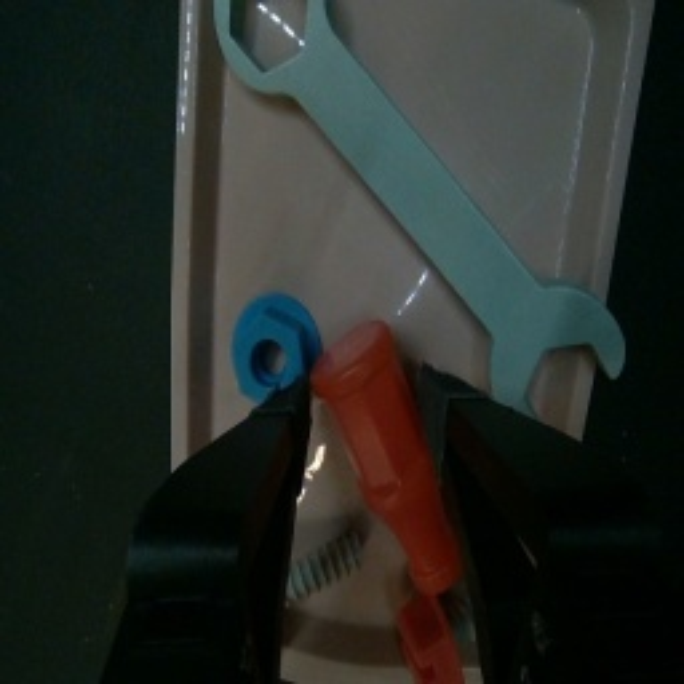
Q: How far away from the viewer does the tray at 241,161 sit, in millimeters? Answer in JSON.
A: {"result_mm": 116}
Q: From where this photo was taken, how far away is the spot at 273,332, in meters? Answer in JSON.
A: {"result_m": 0.117}
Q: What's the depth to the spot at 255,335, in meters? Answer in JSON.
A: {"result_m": 0.118}
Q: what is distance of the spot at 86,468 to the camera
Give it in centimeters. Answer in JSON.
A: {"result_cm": 14.2}
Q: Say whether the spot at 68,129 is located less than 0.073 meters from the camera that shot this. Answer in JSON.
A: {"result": false}
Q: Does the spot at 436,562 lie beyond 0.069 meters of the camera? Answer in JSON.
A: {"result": true}
